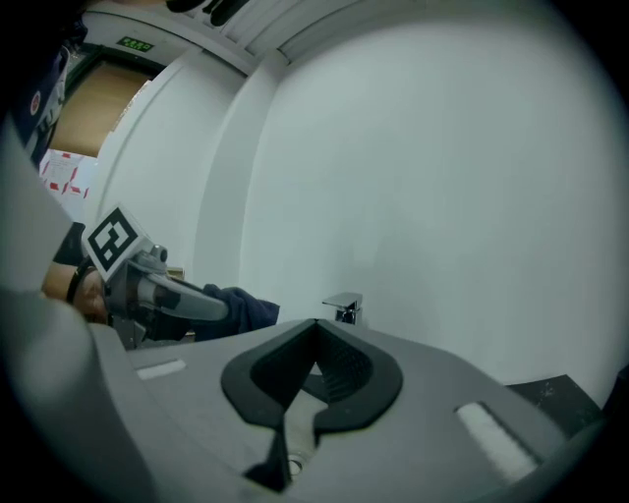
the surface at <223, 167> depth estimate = 21.2in
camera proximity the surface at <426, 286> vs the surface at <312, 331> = the surface at <312, 331>
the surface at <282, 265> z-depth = 17.6in
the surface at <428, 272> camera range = 9.2in
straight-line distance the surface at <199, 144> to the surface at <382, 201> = 41.0in
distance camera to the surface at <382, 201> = 11.8in
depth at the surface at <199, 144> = 25.0in
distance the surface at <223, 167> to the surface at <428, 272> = 31.1in
